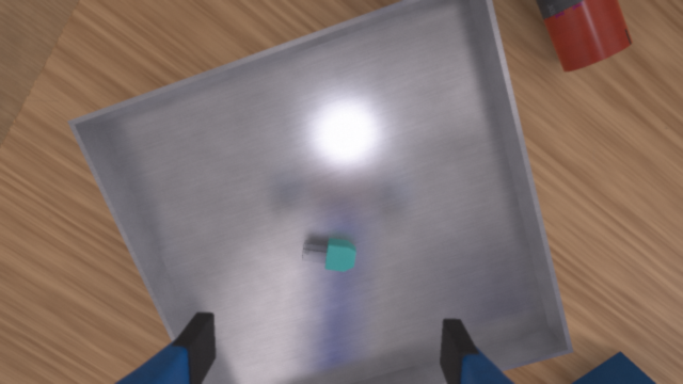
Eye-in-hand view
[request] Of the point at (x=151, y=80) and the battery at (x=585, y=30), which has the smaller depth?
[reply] the battery at (x=585, y=30)
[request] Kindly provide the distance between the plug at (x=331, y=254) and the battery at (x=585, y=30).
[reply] 0.182 m
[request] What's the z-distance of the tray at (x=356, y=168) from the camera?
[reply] 0.242 m
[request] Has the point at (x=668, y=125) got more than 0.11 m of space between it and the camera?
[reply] yes
